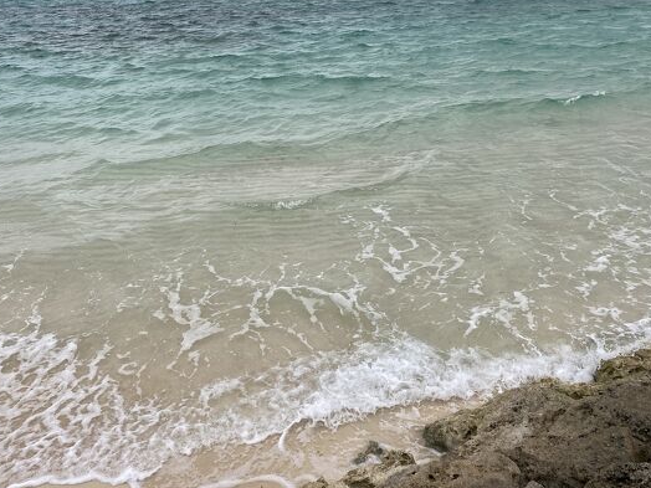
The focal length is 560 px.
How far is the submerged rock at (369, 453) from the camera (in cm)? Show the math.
Opposite edges: (356, 465), (378, 442)
Actual size ≈ 26.8 cm
Apparent size = √((378 - 356)² + (465 - 442)²) = 32 px
Distance from the camera = focal length · actual size / apparent size = 560 · 26.8 / 32 = 469.0 cm
